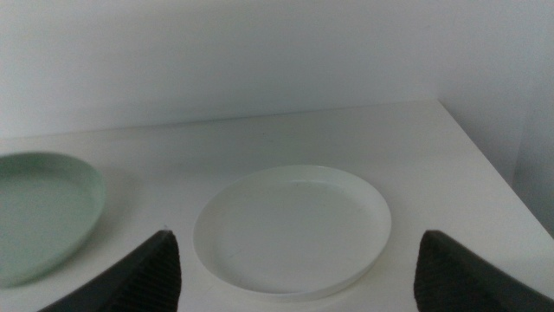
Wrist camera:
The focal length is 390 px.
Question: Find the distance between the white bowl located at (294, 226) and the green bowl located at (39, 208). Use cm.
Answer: 30.7 centimetres

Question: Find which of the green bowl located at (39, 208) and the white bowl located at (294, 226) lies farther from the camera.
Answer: the green bowl

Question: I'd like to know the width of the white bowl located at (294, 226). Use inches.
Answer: 7.0 inches

